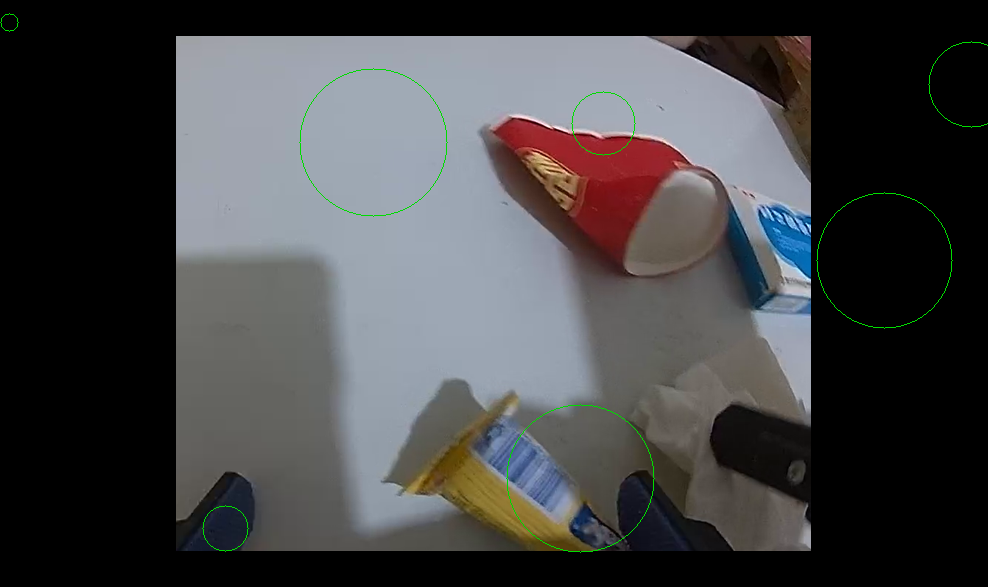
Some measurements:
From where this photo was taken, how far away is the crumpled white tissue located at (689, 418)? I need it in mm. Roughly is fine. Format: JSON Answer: {"value_mm": 130}
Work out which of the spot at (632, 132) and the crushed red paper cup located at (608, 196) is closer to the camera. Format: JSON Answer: {"value": "crushed red paper cup located at (608, 196)"}
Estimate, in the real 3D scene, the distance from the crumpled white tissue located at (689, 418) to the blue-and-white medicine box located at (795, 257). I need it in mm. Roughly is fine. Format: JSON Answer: {"value_mm": 122}
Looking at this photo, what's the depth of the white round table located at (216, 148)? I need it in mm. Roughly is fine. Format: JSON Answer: {"value_mm": 151}
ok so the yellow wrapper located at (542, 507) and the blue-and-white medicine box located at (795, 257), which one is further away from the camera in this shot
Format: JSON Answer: {"value": "blue-and-white medicine box"}
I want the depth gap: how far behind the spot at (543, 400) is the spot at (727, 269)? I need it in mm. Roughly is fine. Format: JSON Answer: {"value_mm": 61}
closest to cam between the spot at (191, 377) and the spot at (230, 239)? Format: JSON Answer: {"value": "spot at (191, 377)"}
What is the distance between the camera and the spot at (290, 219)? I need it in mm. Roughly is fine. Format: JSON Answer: {"value_mm": 144}
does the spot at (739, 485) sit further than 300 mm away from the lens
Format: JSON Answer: {"value": false}
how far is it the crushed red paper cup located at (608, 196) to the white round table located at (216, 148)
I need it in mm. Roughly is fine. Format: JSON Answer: {"value_mm": 150}
